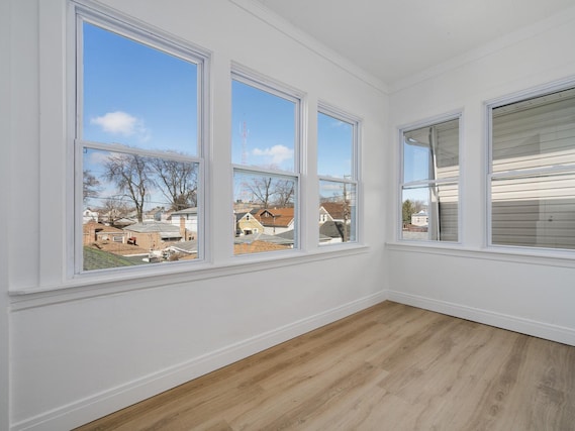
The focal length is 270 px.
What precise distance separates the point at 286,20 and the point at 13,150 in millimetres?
2328

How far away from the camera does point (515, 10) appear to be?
244cm

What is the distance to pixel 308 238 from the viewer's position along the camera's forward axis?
2840 millimetres

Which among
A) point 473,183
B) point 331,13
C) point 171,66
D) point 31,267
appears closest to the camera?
point 31,267

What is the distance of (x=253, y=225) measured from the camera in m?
2.50

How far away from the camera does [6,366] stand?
4.54ft

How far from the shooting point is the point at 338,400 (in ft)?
5.89

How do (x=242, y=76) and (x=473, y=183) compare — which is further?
(x=473, y=183)

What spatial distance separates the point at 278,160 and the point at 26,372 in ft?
7.29

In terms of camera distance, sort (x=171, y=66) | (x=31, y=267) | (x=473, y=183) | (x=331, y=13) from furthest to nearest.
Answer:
(x=473, y=183)
(x=331, y=13)
(x=171, y=66)
(x=31, y=267)

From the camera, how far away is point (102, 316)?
1664mm

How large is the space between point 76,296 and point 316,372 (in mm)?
1697

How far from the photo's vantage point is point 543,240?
2.73m

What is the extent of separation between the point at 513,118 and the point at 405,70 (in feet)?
4.39

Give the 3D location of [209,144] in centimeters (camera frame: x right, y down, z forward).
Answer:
(-60, -55, 212)

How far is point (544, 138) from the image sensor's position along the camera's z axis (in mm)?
2745

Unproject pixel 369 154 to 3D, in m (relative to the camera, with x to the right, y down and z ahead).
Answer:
(1.07, -0.79, 3.56)

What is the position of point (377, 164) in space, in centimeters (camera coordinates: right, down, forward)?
(122, -70, 368)

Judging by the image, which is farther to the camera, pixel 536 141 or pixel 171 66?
pixel 536 141

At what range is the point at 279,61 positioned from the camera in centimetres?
254

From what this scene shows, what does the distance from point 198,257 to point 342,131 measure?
2.27 m

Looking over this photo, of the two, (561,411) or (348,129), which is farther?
(348,129)

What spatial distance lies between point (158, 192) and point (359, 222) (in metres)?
2.41
